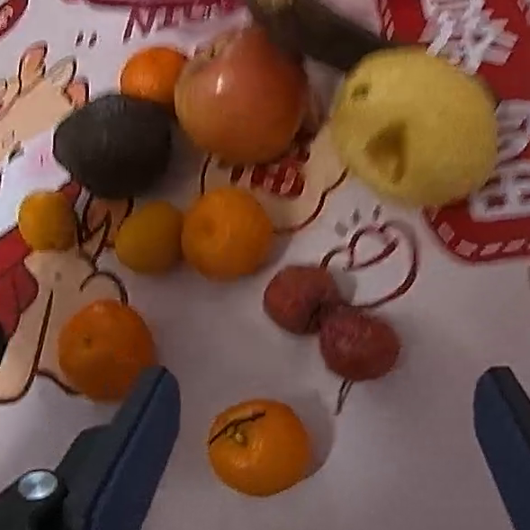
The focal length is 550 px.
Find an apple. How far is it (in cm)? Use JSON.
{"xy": [242, 96], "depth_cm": 24.2}
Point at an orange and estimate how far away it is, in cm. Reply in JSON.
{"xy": [257, 442], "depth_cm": 19.1}
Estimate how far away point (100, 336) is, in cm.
21.9
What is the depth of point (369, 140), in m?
0.223
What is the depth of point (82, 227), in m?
0.288
